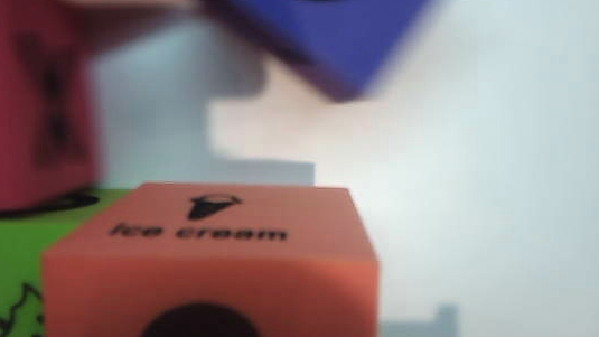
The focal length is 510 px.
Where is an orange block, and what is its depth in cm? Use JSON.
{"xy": [199, 292], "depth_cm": 7.4}
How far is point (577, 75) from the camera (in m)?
0.147
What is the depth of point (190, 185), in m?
0.121
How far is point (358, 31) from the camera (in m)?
0.097
